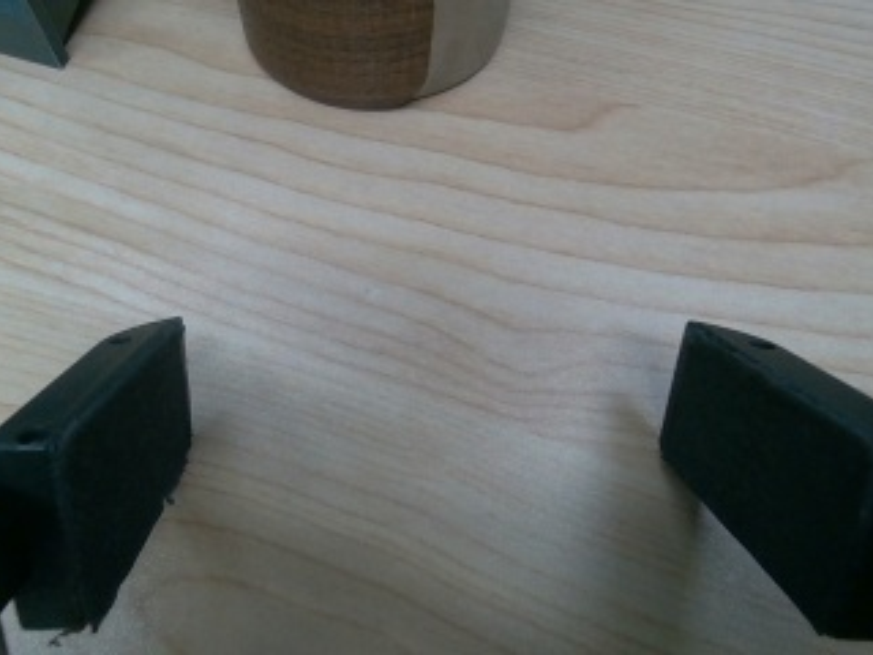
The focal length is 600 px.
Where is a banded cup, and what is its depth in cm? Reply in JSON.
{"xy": [377, 47], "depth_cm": 12.2}
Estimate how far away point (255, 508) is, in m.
0.10
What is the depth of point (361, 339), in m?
0.11
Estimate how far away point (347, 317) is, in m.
0.11
